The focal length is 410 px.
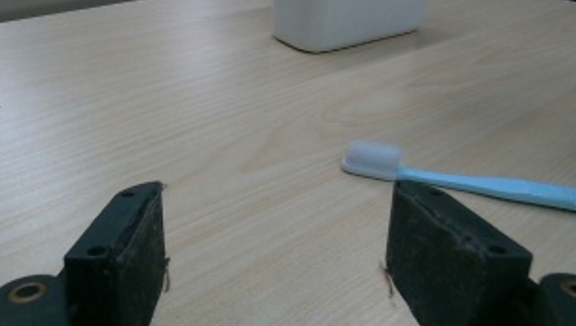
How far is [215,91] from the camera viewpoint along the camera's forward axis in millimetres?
286

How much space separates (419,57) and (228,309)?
289mm

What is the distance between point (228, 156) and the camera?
0.222 meters

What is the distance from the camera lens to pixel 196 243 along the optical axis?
16.8cm

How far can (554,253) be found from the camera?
0.182 metres

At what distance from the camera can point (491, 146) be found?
24.9 centimetres

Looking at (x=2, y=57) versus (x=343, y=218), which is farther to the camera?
(x=2, y=57)

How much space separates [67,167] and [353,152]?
0.487ft

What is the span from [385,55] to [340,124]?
13.0 centimetres

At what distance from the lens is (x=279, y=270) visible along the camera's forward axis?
0.526 ft

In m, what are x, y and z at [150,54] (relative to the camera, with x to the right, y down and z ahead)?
(-0.115, -0.091, 0.336)

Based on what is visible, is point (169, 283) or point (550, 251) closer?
point (169, 283)

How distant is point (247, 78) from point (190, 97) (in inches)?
1.98

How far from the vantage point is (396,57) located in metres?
0.358

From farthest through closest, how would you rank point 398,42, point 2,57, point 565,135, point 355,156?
point 398,42 → point 2,57 → point 565,135 → point 355,156

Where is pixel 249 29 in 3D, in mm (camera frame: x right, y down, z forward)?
(-38, -128, 399)

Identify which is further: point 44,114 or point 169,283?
point 44,114

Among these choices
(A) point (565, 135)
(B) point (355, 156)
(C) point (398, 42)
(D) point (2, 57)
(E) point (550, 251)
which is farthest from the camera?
(C) point (398, 42)

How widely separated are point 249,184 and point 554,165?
16.6 centimetres

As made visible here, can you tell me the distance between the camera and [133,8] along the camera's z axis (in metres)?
0.443

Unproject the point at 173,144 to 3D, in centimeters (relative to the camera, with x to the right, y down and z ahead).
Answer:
(-6.5, -1.0, 22.7)

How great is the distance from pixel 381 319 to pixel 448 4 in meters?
0.447

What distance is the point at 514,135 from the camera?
262mm
